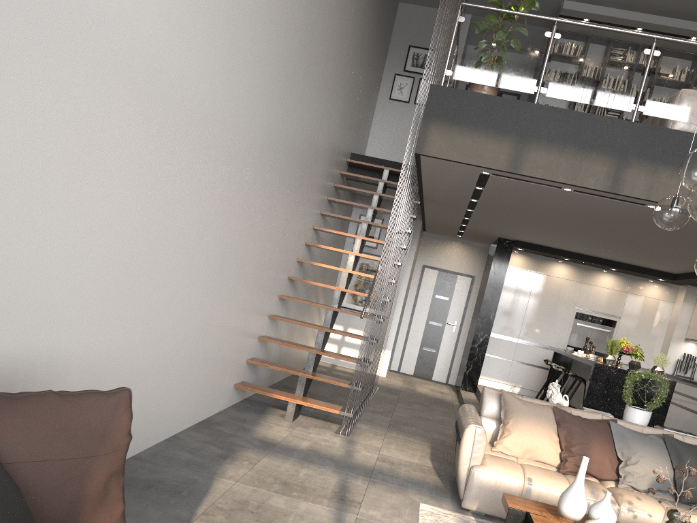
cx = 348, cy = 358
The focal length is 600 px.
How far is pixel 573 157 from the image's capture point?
5103 mm

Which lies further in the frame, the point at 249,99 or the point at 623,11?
the point at 623,11

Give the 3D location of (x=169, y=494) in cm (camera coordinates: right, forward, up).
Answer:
(-102, 340, -78)

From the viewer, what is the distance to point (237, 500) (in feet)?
11.6

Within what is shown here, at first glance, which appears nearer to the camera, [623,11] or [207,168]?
[207,168]

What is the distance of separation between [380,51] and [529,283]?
4291 mm

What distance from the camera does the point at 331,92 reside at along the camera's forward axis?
262 inches

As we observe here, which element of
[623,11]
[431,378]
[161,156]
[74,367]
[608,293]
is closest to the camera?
[74,367]

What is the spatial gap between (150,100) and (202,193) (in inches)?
36.4

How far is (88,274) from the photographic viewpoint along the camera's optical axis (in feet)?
9.47

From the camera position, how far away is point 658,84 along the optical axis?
5035mm

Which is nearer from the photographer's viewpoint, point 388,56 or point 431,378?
point 388,56

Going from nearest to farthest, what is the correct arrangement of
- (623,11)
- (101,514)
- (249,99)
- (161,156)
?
(101,514) < (161,156) < (249,99) < (623,11)

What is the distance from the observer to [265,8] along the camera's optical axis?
4240mm

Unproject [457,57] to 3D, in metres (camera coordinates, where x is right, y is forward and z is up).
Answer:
(0.96, 5.23, 2.64)

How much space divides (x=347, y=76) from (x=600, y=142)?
11.4 feet

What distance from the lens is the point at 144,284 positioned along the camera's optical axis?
3.47 meters

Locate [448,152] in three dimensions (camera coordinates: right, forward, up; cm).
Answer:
(88, 524, 181)

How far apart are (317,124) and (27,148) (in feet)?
15.0

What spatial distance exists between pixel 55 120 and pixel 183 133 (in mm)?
1165

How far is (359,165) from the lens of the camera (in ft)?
27.9

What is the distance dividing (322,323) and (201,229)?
18.6ft

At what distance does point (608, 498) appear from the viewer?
3353mm
